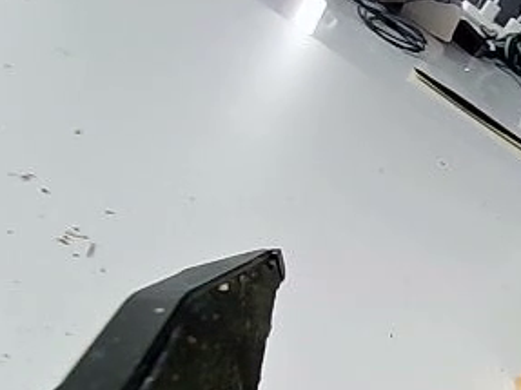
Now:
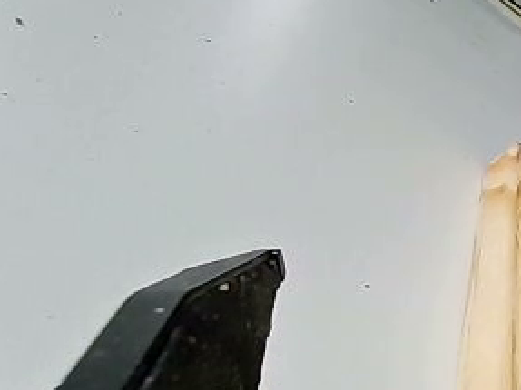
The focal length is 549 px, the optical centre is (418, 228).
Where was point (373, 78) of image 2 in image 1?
[402, 291]
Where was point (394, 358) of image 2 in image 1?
out of view
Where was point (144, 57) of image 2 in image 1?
hidden
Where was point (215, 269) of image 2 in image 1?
on the gripper
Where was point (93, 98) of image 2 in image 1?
out of view
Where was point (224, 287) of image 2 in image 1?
on the gripper
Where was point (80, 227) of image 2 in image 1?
out of view
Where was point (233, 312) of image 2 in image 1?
on the gripper
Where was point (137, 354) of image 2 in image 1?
on the gripper
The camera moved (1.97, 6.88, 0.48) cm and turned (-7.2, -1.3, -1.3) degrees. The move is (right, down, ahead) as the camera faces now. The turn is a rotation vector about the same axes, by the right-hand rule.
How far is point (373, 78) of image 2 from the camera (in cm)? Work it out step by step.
In image 1: (402, 291)
Lens distortion: small
Corrected for the turn = (402, 291) rotated by (7.2, 1.3, 1.3) degrees = (414, 221)
Shift in y = 221 - 78 = 143 px
Pixels from centre = 221 - 228 = -7 px
Depth = (focal length × move down - pixels from centre × move ahead) / shift = (549 × 6.88 - (-7) × 0.48) / 143 = (3777.12 - (-3.36)) / 143 = 3780.48 / 143 = 26.4 cm
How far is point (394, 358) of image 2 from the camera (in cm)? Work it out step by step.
In image 1: out of view, so can't triangulate
Depth by eye ≈ 15.2 cm
